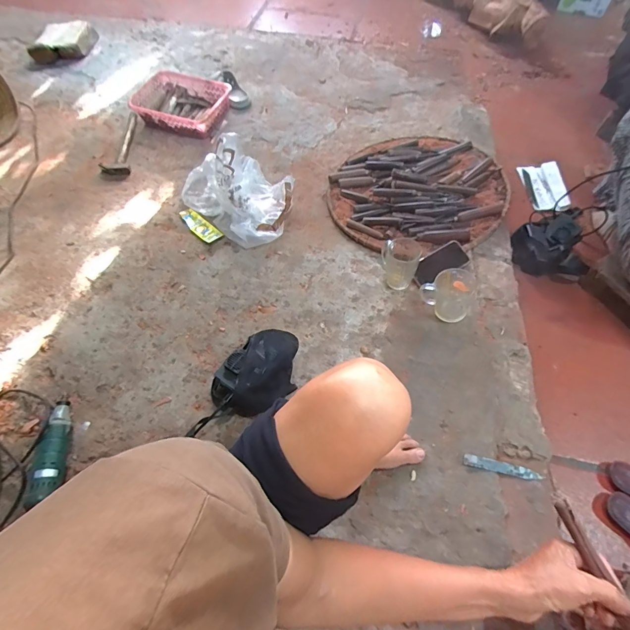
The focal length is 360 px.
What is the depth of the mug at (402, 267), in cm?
90.7
